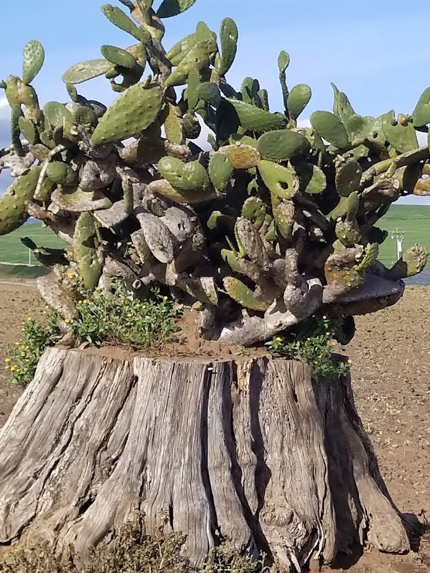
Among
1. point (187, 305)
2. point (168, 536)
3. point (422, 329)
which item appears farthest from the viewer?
point (422, 329)

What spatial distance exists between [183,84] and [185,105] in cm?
13

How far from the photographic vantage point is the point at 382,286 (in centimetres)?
647

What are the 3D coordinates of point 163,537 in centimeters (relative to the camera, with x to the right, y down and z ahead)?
(-27, 134, 536)

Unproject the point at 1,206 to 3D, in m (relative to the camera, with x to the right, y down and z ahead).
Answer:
(-1.32, -0.49, 6.27)

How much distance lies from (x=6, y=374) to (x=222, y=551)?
26.5 ft

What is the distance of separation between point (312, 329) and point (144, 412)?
131 centimetres

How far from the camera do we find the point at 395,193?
6.03 metres

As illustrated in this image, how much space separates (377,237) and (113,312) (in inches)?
69.8

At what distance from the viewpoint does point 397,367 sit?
1390 centimetres

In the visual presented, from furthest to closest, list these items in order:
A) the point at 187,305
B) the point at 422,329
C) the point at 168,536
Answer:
the point at 422,329 > the point at 187,305 > the point at 168,536

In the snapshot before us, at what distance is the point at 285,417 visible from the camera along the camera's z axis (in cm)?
602

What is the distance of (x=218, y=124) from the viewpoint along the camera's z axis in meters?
6.19

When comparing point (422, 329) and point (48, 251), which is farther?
point (422, 329)

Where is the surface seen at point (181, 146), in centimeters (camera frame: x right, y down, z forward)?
(-19, -80, 580)

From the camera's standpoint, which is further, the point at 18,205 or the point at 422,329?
the point at 422,329

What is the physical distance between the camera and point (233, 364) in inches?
232

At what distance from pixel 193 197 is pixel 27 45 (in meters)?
1.44

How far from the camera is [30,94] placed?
608 cm

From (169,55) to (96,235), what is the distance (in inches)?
46.4

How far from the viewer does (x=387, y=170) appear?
598 centimetres

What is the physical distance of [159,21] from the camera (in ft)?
20.4
